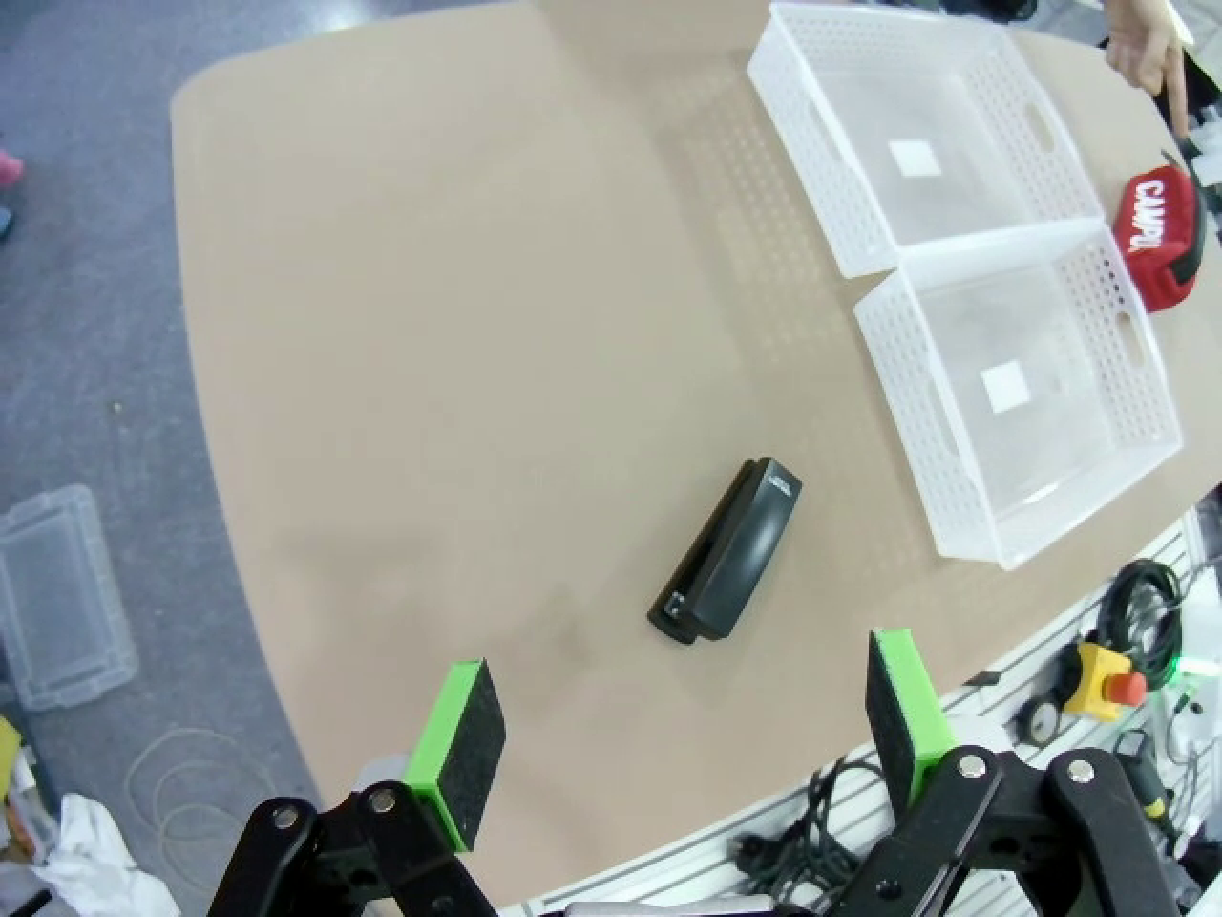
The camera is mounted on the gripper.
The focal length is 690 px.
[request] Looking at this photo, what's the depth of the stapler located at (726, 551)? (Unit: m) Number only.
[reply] 0.378
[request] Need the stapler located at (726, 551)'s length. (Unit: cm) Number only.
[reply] 12.0
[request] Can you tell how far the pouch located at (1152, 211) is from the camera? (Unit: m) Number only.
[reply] 0.564
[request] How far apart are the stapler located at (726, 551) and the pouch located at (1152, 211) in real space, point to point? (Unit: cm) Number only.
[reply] 66.0
